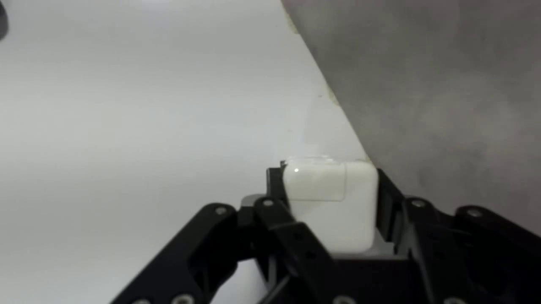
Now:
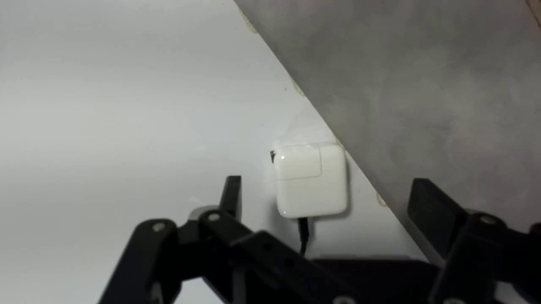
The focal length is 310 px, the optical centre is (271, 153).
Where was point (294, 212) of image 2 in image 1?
hidden
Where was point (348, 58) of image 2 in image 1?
[386, 72]
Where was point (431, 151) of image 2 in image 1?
[461, 179]
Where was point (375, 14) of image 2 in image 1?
[418, 30]
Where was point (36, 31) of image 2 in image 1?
out of view
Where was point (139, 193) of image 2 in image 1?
[149, 189]
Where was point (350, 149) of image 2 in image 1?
[379, 167]
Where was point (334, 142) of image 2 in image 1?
[364, 159]
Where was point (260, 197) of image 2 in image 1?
hidden
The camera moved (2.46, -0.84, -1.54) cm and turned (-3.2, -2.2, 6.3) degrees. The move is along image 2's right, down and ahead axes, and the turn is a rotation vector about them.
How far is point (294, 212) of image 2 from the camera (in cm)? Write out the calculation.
Same point in image 1: hidden, so can't triangulate
Depth ≈ 22.1 cm
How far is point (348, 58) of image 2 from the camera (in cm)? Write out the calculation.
Same point in image 1: (386, 72)
Lens distortion: small
Without the rotation = (386, 72) rotated by (3.2, 2.2, -6.3) degrees = (391, 39)
Shift in x = 391 − 348 = 43 px
Pixels from centre = 391 − 271 = 120 px
Depth = (focal length × move right − pixels from centre × move ahead) / shift = (310 × 2.46 − 120 × (-1.54)) / 43 = (762.6 − (-184.8)) / 43 = 947.4 / 43 = 22.0 cm
